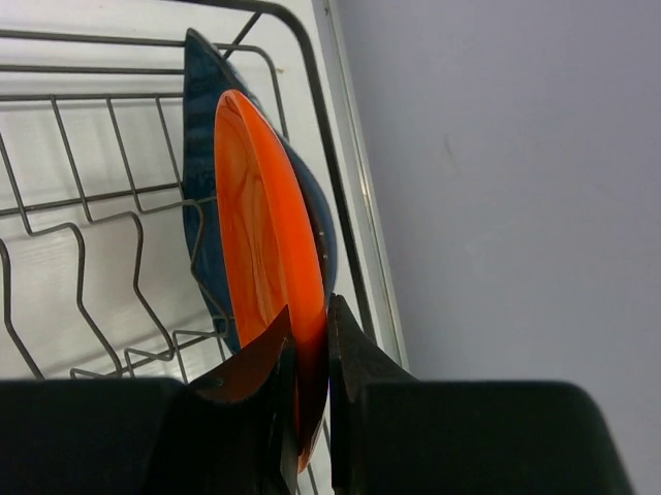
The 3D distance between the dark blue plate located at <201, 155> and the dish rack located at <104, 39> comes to 110 mm.
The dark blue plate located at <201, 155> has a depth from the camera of 250 mm.
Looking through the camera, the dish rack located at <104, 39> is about 268 mm away.
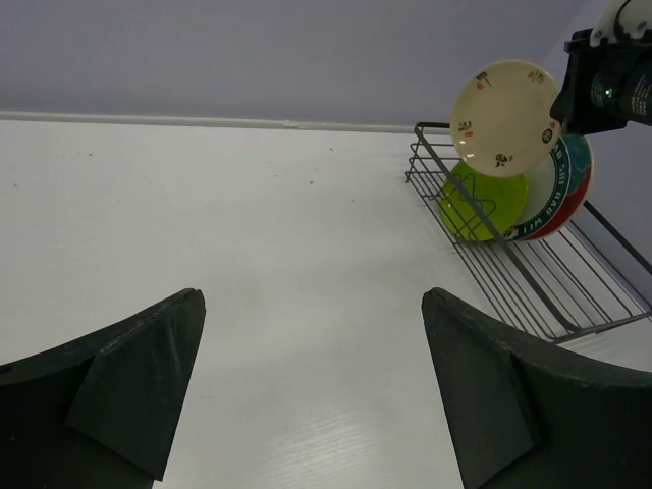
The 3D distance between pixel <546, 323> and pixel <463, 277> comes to 141 mm.
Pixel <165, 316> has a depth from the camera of 115 mm.
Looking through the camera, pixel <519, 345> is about 88 mm away.
